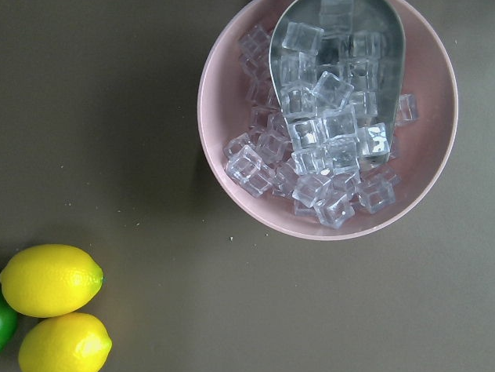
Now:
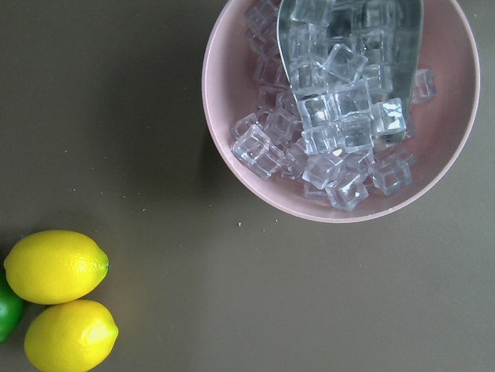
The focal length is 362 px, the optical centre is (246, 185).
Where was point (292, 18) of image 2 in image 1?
[283, 46]
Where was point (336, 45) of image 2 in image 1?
[324, 73]
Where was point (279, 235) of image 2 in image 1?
[269, 250]
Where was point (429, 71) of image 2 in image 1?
[412, 96]
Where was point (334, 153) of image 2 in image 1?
[322, 173]
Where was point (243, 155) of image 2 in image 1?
[235, 173]
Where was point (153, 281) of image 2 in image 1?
[147, 294]
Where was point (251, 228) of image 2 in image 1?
[242, 243]
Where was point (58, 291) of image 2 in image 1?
[53, 305]
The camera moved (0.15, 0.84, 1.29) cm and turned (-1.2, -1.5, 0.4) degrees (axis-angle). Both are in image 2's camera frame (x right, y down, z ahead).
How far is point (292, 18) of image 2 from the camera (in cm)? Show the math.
Match in image 1: (283, 46)
Lens distortion: small
Corrected for the turn = (283, 46) rotated by (1.2, 1.5, -0.4) degrees = (292, 37)
Disparity in y = 37 - 18 = 19 px
Pixels from centre = 37 - 185 = -148 px
Depth = (focal length * move down - pixels from centre * move ahead) / disparity = (362 * 0.84 - (-148) * 1.29) / 19 = (304.08 - (-190.92)) / 19 = 495 / 19 = 26.1 cm
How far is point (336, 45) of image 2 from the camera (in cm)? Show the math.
Match in image 1: (324, 73)
Lens distortion: small
Corrected for the turn = (324, 73) rotated by (1.2, 1.5, -0.4) degrees = (334, 63)
Disparity in y = 63 - 45 = 18 px
Pixels from centre = 63 - 185 = -122 px
Depth = (focal length * move down - pixels from centre * move ahead) / disparity = (362 * 0.84 - (-122) * 1.29) / 18 = (304.08 - (-157.38)) / 18 = 461.46 / 18 = 25.6 cm
